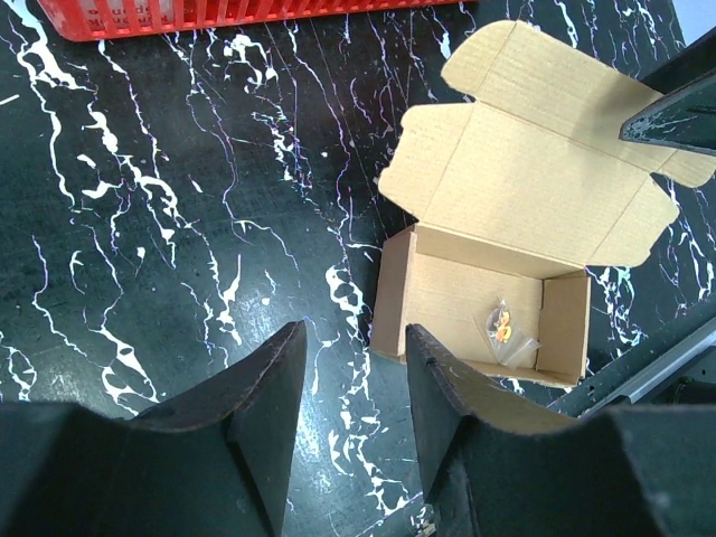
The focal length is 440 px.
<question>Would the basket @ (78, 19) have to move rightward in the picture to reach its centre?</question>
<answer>yes</answer>
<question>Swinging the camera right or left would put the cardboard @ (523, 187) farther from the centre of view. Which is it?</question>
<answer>left</answer>
